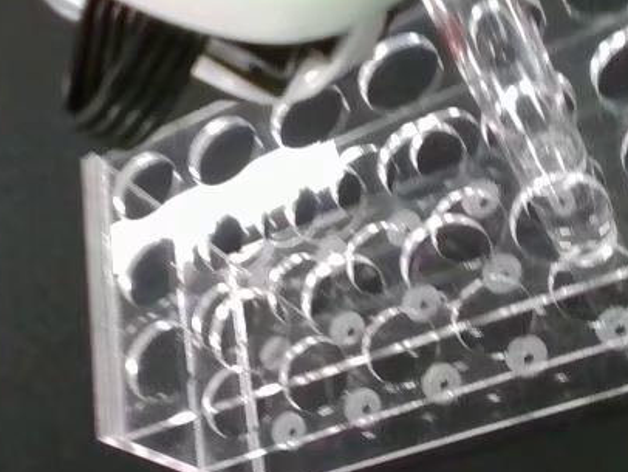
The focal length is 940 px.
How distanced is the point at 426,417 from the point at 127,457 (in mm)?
98

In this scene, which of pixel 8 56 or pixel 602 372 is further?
pixel 8 56

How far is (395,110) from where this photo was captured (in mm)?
290

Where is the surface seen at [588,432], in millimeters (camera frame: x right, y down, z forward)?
(67, 49, 235)

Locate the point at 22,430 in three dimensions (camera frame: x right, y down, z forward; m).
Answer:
(-0.098, 0.066, 0.312)

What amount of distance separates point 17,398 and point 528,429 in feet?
0.57

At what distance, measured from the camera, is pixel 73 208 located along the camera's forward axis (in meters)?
0.34

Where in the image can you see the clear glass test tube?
(522,98)

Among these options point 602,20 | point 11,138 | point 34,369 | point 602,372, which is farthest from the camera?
point 11,138

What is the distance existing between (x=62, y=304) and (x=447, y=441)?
0.15m

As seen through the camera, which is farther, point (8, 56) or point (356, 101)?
point (8, 56)

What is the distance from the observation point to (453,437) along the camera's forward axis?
0.812 ft

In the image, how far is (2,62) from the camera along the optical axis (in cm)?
38.8

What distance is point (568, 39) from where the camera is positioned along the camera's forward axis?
27.6cm

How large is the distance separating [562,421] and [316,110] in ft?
0.41

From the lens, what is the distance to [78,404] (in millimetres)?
306

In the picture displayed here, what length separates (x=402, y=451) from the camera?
0.25m

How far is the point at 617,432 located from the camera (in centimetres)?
23.2
